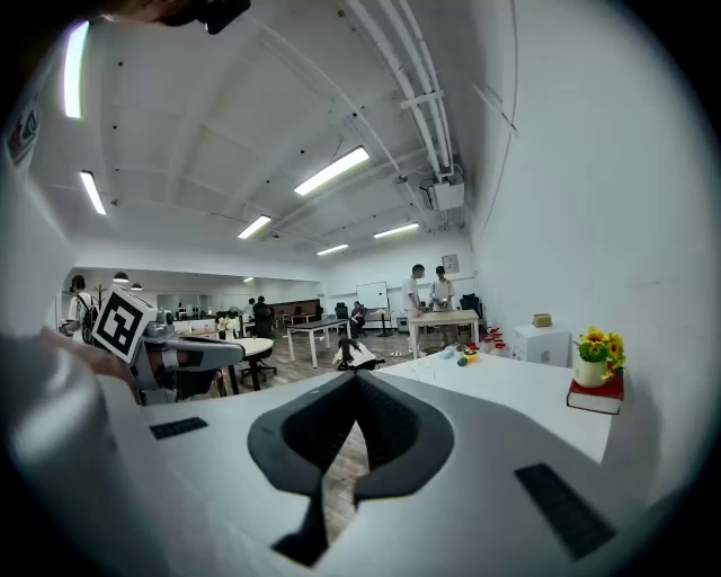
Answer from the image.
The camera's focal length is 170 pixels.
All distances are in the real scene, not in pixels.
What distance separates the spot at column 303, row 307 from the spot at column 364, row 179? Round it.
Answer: Estimated: 4.9 m.
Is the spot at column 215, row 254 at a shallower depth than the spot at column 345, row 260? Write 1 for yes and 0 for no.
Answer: 1
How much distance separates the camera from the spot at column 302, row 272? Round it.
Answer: Approximately 6.4 m.
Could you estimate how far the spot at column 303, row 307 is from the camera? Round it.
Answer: Depth: 6.4 m.
